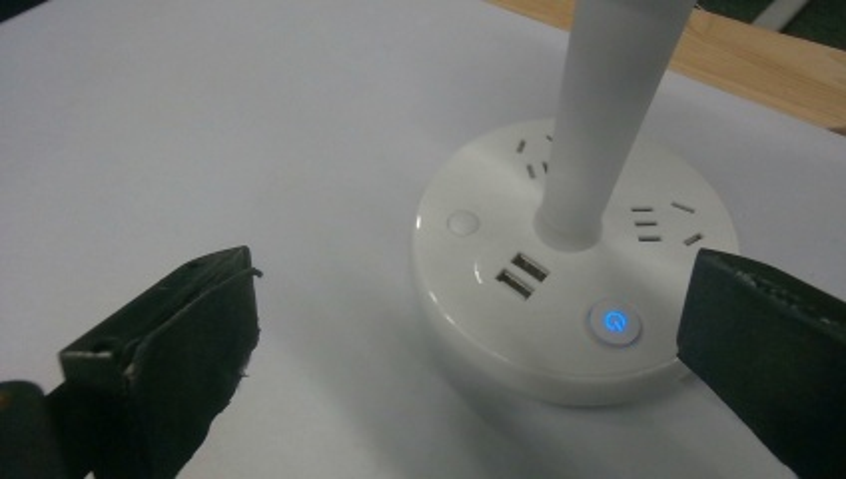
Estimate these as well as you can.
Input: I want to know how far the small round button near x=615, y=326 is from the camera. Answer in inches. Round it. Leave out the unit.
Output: 5
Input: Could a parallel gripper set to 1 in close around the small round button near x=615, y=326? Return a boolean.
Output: True
